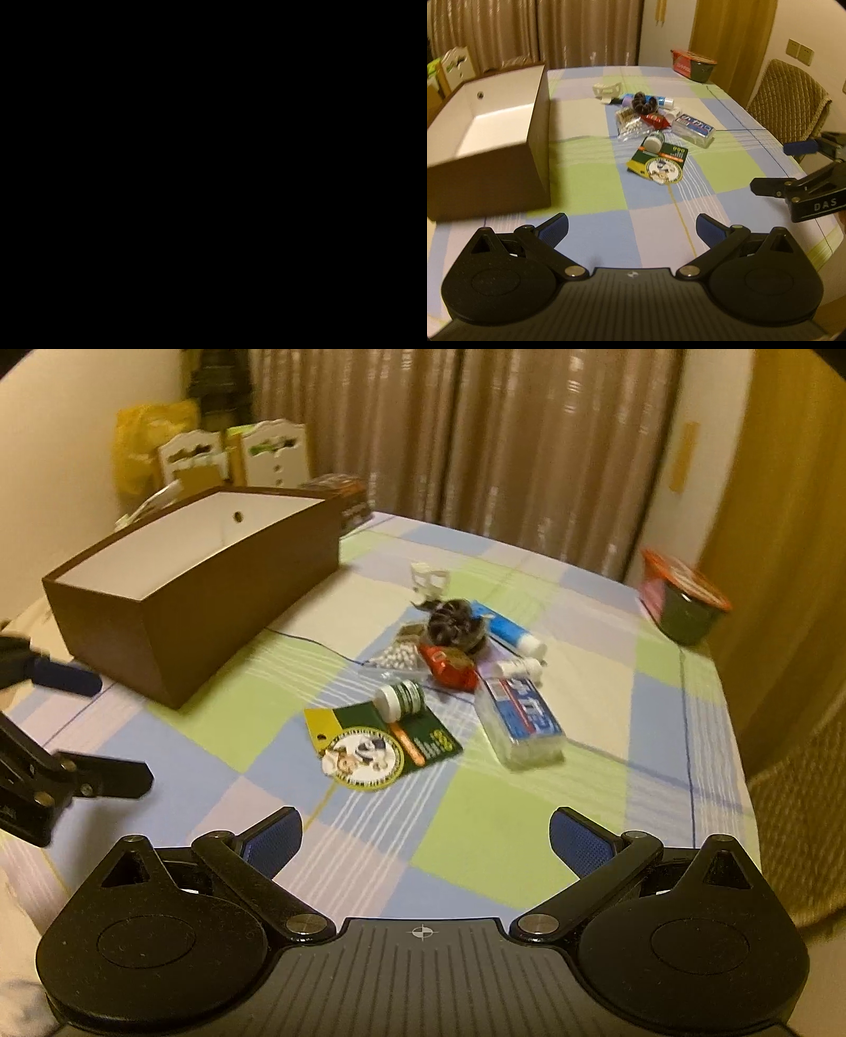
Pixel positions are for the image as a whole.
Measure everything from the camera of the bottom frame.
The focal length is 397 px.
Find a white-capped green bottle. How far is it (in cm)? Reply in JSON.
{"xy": [400, 701], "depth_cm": 33.2}
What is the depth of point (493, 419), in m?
1.229
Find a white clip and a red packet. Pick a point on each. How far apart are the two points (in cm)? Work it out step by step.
White clip: pixel (429, 578), depth ≈ 45.9 cm
Red packet: pixel (448, 666), depth ≈ 36.2 cm
Offset across the image ≈ 12.0 cm
Depth offset = 45.9 - 36.2 = 9.7 cm
Total distance = √(offset across the image² + depth offset²) = √(12.0² + 9.7²) = 15.4 cm
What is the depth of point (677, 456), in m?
0.724
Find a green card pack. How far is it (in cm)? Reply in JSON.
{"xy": [380, 743], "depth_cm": 32.9}
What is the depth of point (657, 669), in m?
0.459
